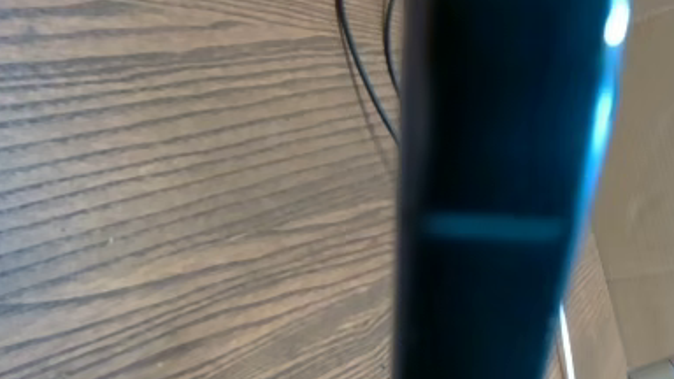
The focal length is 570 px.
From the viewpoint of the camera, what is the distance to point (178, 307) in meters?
0.263

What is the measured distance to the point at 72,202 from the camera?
23.9 centimetres

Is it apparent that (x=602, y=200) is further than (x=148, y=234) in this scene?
Yes

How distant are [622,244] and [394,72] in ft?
2.005

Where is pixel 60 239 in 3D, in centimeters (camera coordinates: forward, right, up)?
(23.1, -10.5, -2.0)

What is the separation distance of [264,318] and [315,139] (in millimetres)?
123

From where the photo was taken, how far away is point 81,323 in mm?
229

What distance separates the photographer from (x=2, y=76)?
23.1 centimetres

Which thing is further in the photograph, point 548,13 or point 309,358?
point 309,358

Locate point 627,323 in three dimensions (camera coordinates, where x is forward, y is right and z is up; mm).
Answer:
(886, 482, -222)

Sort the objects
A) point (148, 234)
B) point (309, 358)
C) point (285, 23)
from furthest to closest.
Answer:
point (285, 23)
point (309, 358)
point (148, 234)

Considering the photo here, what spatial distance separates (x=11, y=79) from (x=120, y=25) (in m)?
0.061

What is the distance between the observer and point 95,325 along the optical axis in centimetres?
23.2

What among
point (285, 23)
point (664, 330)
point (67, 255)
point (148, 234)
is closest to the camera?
point (67, 255)

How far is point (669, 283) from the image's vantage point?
84.0cm

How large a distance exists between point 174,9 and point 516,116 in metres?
0.295

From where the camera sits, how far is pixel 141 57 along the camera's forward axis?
0.282m

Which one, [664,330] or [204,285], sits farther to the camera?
[664,330]

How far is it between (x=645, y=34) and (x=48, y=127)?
2.759 ft

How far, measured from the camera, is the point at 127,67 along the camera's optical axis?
0.900ft

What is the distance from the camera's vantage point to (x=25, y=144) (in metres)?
0.230

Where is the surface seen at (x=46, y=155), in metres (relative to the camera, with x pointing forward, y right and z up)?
(0.236, -0.112, 0.013)
